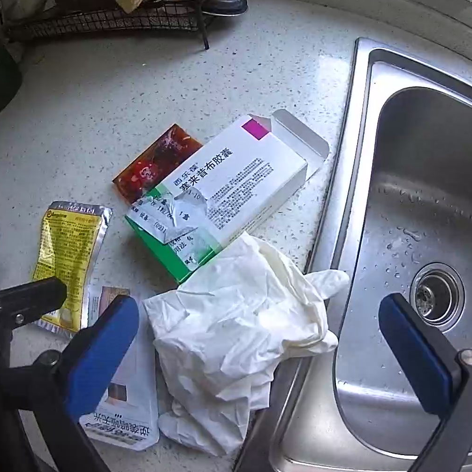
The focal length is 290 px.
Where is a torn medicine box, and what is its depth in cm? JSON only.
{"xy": [230, 186], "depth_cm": 17.2}
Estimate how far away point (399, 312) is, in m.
0.090
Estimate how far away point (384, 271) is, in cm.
36.4
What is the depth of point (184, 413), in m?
0.138
